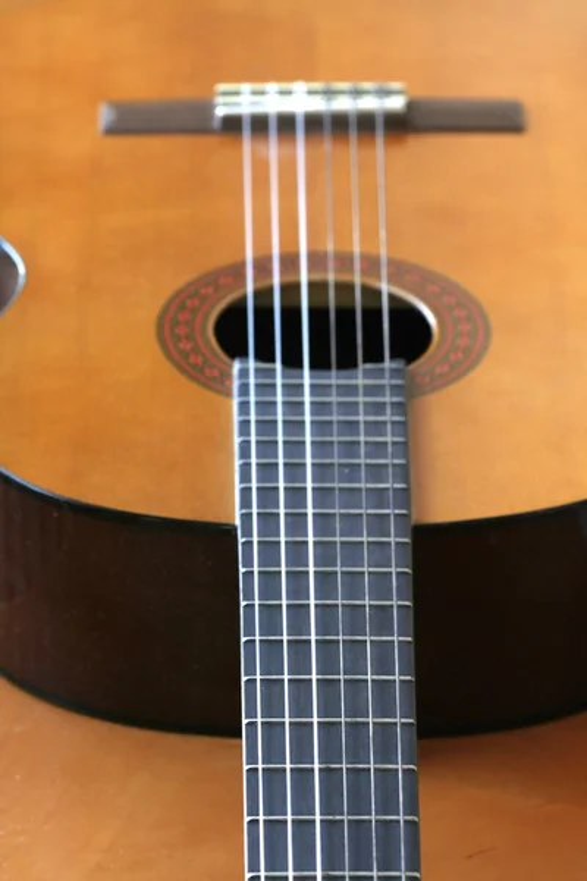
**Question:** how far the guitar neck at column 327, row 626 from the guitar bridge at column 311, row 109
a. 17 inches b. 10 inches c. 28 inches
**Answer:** b. 10 inches

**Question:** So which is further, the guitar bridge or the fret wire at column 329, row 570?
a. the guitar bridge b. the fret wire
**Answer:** a. the guitar bridge

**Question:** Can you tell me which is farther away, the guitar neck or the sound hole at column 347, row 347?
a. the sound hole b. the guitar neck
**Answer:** a. the sound hole

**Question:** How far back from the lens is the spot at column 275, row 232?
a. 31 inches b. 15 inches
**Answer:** a. 31 inches

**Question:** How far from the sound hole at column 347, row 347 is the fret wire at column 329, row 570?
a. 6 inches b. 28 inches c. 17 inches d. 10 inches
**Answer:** a. 6 inches

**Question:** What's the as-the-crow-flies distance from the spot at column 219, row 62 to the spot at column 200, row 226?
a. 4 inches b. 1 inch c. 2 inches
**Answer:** a. 4 inches

